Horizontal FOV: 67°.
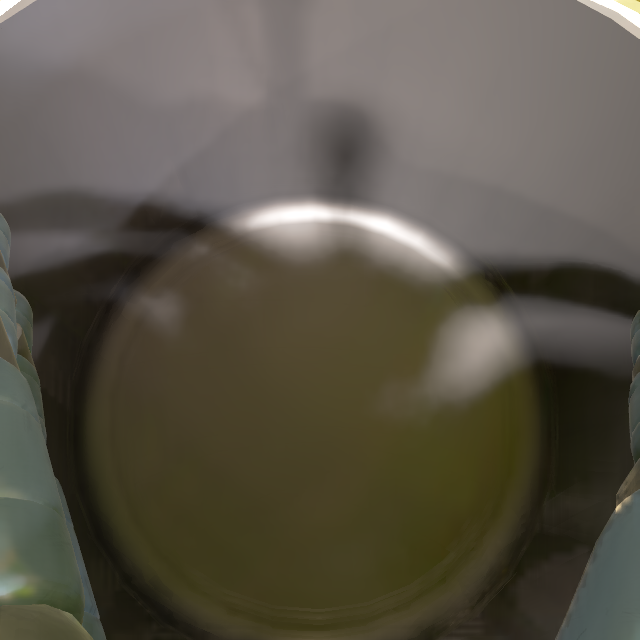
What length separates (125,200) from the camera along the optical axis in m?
0.180

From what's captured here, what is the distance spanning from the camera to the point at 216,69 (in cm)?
15.9

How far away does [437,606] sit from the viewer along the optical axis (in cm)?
17.6

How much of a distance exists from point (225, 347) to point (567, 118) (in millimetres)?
153

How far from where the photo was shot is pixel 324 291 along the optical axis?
22.4cm

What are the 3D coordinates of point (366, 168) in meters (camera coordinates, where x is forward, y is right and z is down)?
(0.212, 0.021, -0.067)

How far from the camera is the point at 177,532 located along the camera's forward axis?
7.28 inches

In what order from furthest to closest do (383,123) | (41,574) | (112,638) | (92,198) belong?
(383,123)
(92,198)
(112,638)
(41,574)

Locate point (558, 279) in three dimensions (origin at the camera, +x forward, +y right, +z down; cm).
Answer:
(18.3, 9.1, -1.5)

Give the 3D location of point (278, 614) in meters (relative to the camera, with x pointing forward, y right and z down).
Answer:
(0.177, -0.015, 0.109)

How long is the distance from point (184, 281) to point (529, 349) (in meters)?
0.158

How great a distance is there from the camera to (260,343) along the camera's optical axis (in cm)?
21.3

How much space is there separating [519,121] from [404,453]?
0.432 ft

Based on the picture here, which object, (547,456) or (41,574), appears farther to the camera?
(547,456)

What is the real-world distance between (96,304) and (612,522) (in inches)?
7.40

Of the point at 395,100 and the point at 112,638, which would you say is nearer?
the point at 112,638

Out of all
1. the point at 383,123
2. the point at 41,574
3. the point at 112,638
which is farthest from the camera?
the point at 383,123

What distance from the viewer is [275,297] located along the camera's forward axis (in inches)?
8.73

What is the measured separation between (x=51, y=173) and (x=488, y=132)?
14.5 centimetres

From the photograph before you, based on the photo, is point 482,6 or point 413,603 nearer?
point 482,6

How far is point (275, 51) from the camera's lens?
0.521 ft

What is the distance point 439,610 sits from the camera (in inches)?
6.90

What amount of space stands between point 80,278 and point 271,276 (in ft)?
0.266
